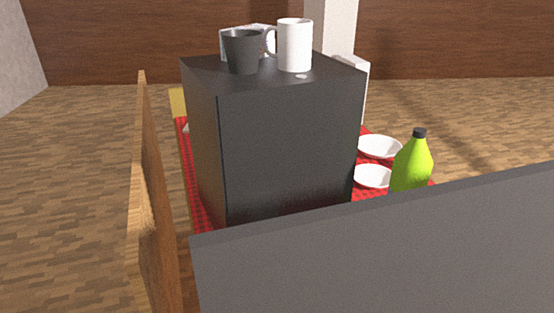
<question>What's the range from the camera to the cup near 242,50? Roughly is fine. Answer in a sentence.</question>
<answer>The cup near 242,50 sits about 72 cm away.</answer>
<question>Find the depth of the mug near 292,44. Roughly is fine. Answer in a sentence.</question>
<answer>Its depth is about 74 cm.</answer>
<question>Camera-to-point 228,207 range? Roughly is fine. Answer in a sentence.</question>
<answer>I'd say 77 cm.</answer>
<question>Could you estimate how far the bowl near 378,146 is from the camera? Roughly is fine. Answer in a sentence.</question>
<answer>It's about 136 cm away.</answer>
<question>At what distance from the camera does point 209,215 appear? Roughly is fine. Tell me briefly.</question>
<answer>97 cm from the camera.</answer>
<question>checking depth order, point 438,165 or point 358,162 nearer the camera? Tell me briefly.</question>
<answer>Point 358,162, it seems.</answer>
<question>checking depth order, point 378,153 or point 279,213 nearer the camera? Tell me briefly.</question>
<answer>Should be point 279,213.</answer>
